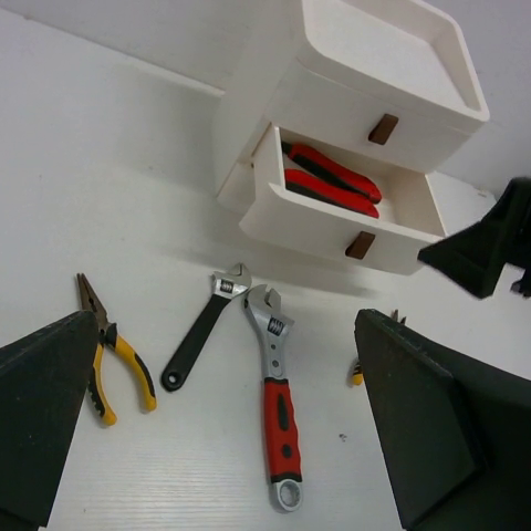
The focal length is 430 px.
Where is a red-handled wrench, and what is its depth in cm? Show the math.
Location: (272, 325)
Edges: (264, 284), (297, 507)
Span in pixels = sqrt((297 - 264)^2 + (507 - 284)^2) = 225 px
Actual span ≈ 25.0 cm
Depth = focal length * actual span / span in pixels = 430 * 25.0 / 225 = 47.8 cm
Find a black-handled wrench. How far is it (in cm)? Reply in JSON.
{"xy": [232, 282], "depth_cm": 53.1}
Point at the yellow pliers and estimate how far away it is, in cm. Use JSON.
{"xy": [110, 336], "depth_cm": 43.0}
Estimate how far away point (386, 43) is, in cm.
53.0
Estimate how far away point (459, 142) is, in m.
0.54
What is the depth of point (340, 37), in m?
0.48
